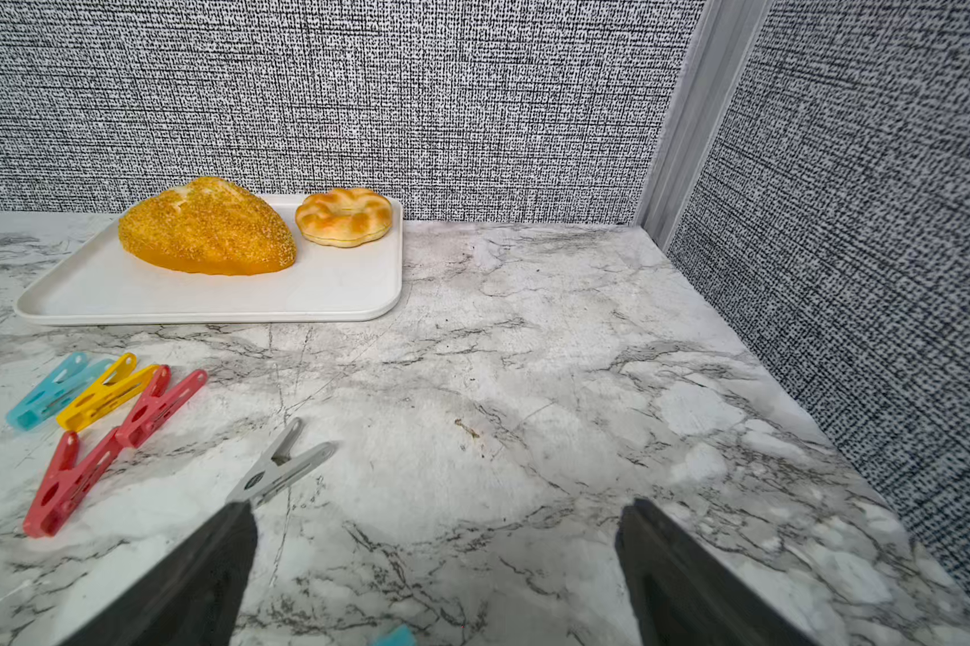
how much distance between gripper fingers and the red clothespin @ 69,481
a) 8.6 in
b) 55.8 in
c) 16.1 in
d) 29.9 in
a) 8.6 in
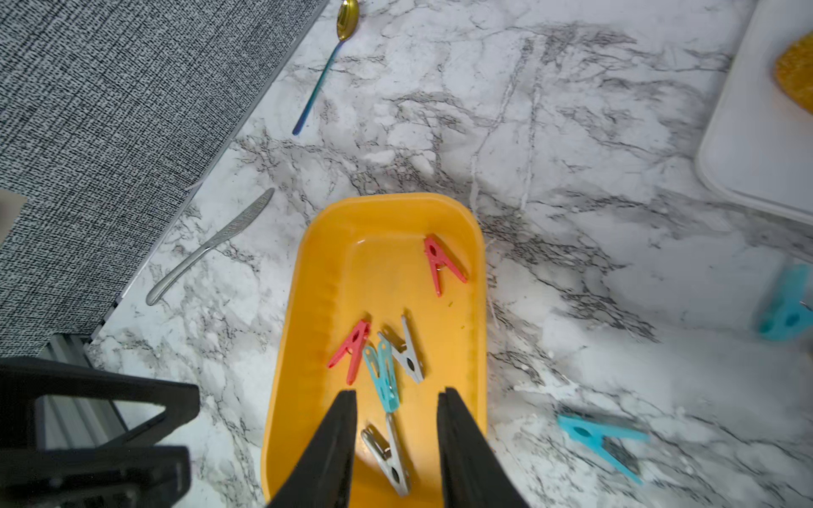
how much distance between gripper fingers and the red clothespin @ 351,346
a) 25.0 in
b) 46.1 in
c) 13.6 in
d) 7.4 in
d) 7.4 in
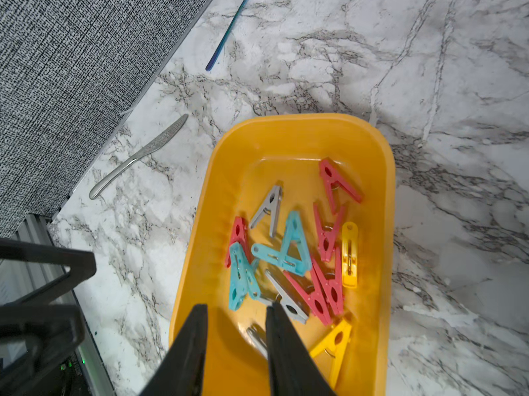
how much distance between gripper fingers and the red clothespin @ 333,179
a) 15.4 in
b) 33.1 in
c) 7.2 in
c) 7.2 in
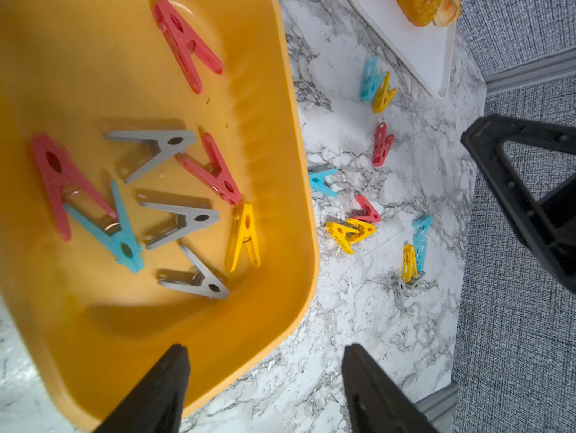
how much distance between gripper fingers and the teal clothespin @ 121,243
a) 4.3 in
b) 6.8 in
a) 4.3 in
